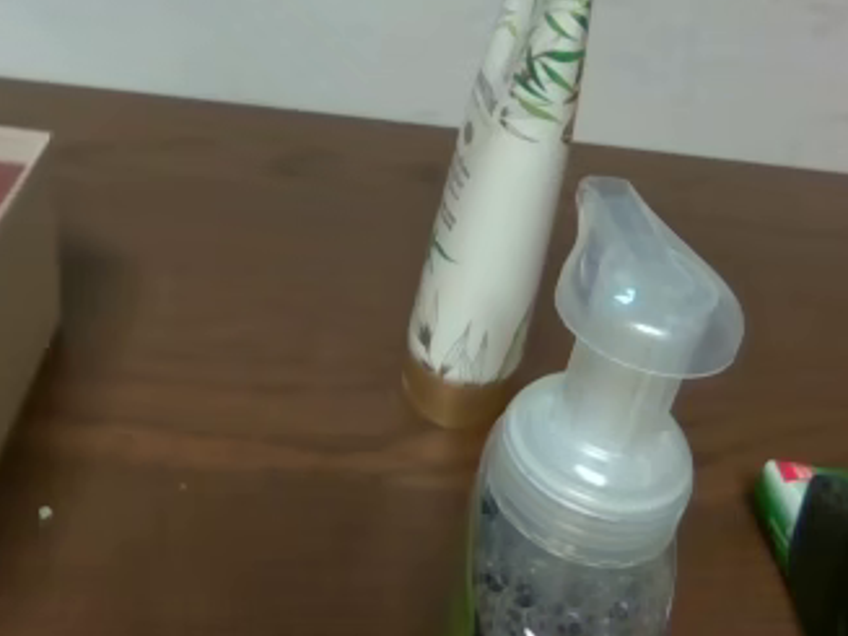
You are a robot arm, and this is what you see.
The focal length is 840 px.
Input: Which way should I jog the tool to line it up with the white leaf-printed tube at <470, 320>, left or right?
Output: right
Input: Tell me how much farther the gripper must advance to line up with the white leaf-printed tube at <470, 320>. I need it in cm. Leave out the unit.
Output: 21.1
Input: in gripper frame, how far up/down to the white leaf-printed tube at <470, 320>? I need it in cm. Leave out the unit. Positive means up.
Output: -9.6
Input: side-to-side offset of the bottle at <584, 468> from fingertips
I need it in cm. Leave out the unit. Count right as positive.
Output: +4.1
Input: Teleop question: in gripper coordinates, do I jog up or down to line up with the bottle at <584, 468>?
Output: down
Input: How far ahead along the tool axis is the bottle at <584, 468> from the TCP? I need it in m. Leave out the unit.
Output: 0.060
